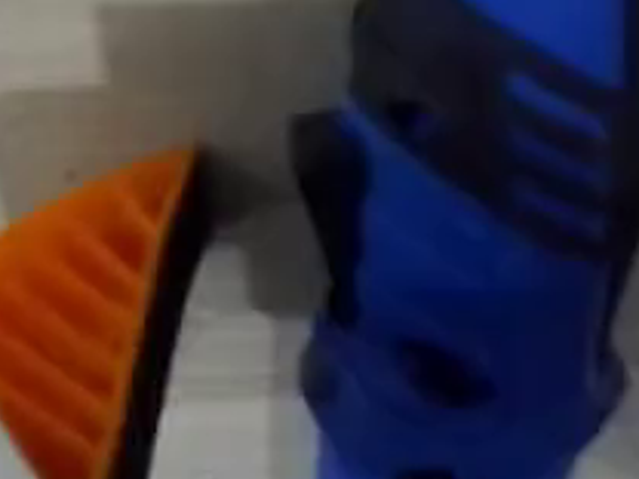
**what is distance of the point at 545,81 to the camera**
I'd estimate 16.5 centimeters.

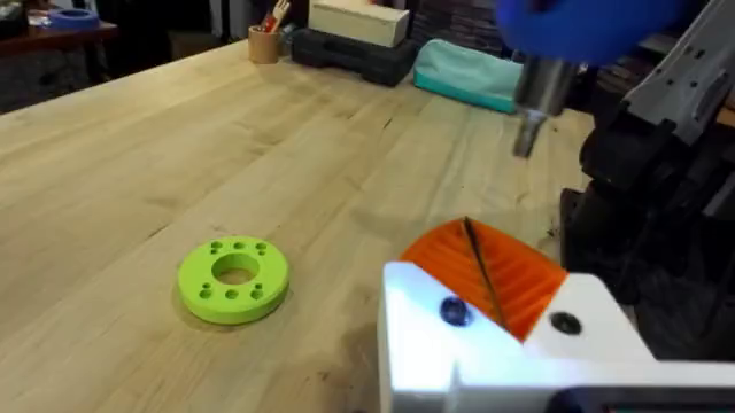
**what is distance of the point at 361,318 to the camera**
I'd estimate 35.3 centimeters.

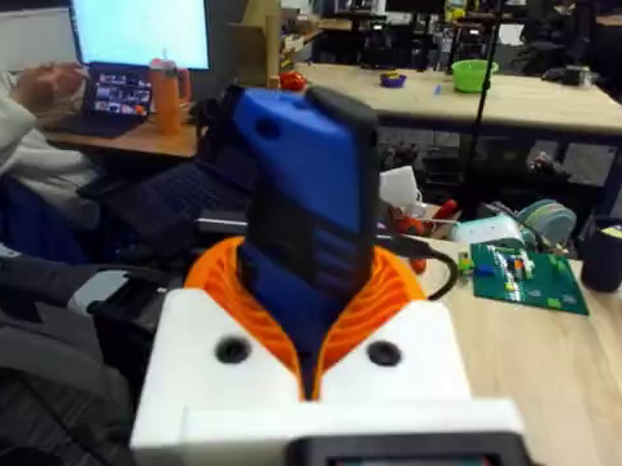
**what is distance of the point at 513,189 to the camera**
I'd estimate 217.1 centimeters.

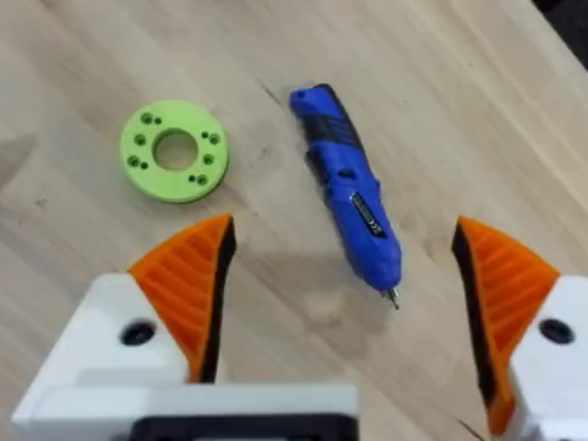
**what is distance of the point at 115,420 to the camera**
I'd estimate 10.1 centimeters.

